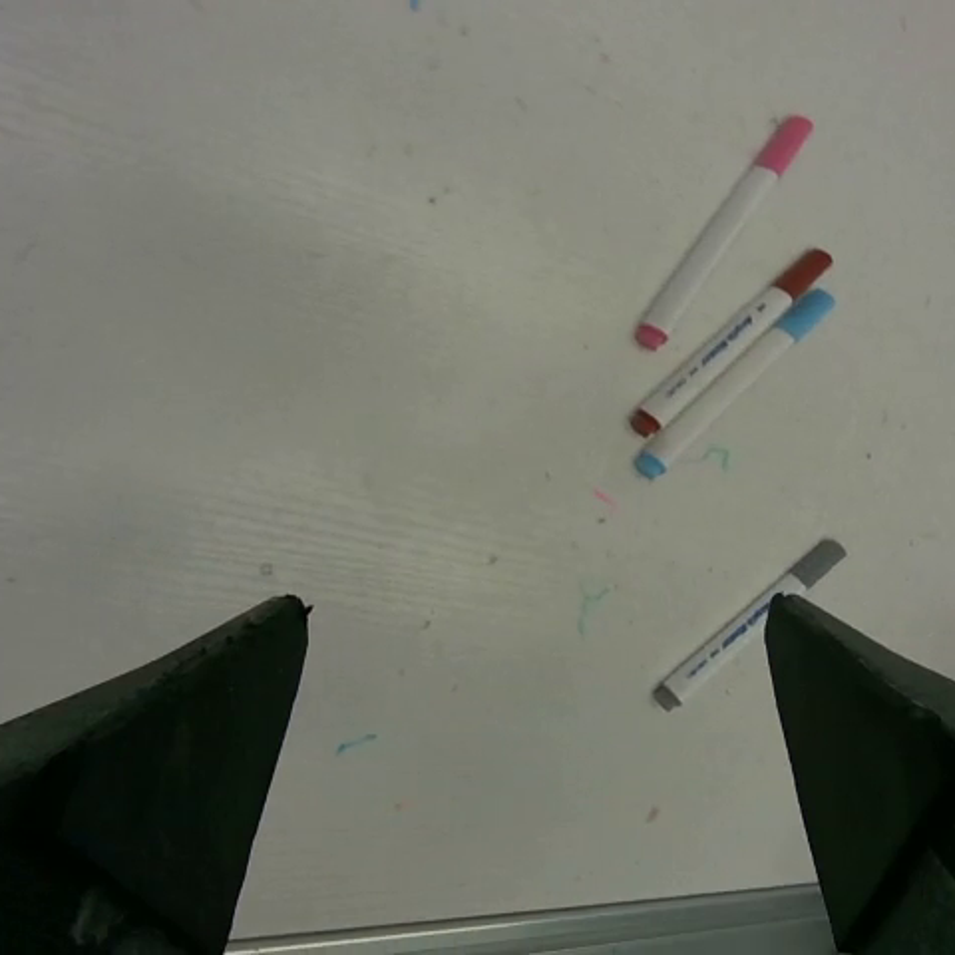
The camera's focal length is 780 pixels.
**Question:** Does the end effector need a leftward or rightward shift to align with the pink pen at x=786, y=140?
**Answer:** The answer is right.

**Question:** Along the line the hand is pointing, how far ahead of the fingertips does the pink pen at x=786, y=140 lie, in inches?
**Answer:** About 9.7in, forward only.

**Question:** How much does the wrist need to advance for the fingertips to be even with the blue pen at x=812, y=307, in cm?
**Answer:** Still 21.7cm.

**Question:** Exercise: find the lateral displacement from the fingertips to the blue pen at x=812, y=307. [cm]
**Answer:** 11.3cm to the right to line up with the blue pen at x=812, y=307.

